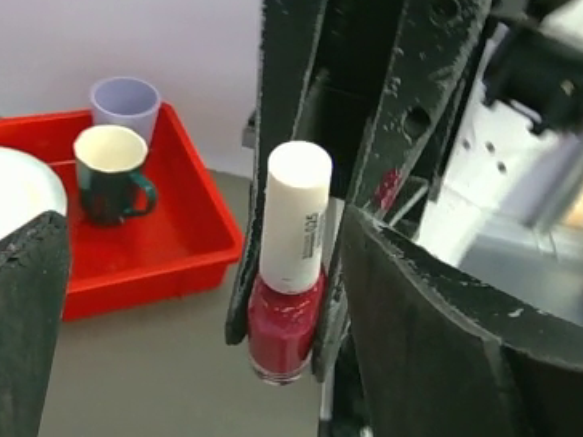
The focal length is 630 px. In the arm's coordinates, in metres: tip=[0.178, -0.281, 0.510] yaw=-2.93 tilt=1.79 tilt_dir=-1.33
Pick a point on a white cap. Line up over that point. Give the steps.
White cap: at (298, 165)
Spot straight below the gripper: below the image
Offset right in the image ~ 0.019 m
Offset up in the image ~ 0.003 m
Image right, in the arm's axes = (cos(yaw), sin(yaw)) = (cos(-2.93), sin(-2.93)) = (-0.978, -0.210)
Image up, in the arm's axes = (-sin(yaw), cos(yaw)) = (0.210, -0.978)
Move = offset right * image right + offset up * image up = 0.019 * (-0.978, -0.210) + 0.003 * (0.210, -0.978) = (-0.018, -0.007) m
Target = tip + move = (0.178, -0.281) + (-0.018, -0.007) = (0.160, -0.288) m
Length of the move = sqrt((-0.018)**2 + (-0.007)**2) = 0.019 m
Lined up before the move (within 0.02 m)? 0.019 < 0.02, so yes
